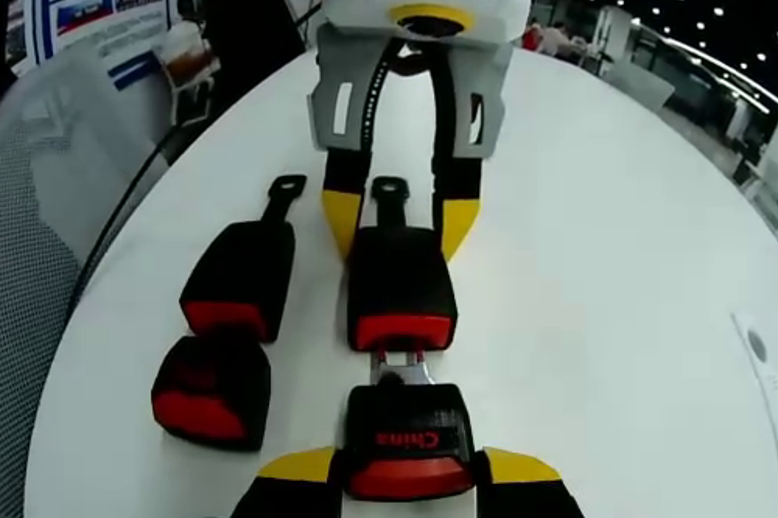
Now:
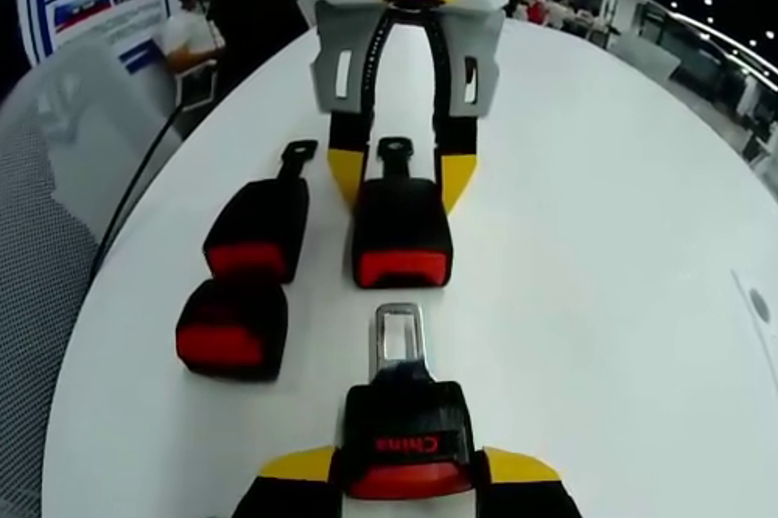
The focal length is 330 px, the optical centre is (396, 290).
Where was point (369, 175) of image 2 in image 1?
[364, 221]
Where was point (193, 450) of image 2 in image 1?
[175, 513]
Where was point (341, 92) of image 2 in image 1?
[339, 128]
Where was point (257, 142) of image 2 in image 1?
[246, 171]
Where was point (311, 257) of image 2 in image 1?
[297, 312]
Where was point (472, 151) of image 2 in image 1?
[475, 196]
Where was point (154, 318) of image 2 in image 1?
[131, 366]
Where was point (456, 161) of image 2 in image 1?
[458, 206]
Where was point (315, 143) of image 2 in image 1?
[304, 179]
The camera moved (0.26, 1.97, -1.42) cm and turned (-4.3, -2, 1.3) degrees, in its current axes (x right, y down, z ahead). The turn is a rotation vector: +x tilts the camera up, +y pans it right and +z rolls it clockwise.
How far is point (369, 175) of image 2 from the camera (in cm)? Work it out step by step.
Match in image 1: (364, 221)
Lens distortion: small
With the camera's turn undone = (364, 221) rotated by (4.3, 2, -1.3) degrees = (373, 196)
Disparity in y = 196 − 175 = 21 px
Pixels from centre = 196 − 290 = -94 px
Depth = (focal length × move down − pixels from centre × move ahead) / disparity = (330 × 1.97 − (-94) × (-1.42)) / 21 = (650.1 − 133.48) / 21 = 516.62 / 21 = 24.6 cm
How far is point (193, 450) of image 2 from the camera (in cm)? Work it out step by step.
Match in image 1: (175, 513)
Lens distortion: too large to triangulate
Depth ≈ 12.5 cm
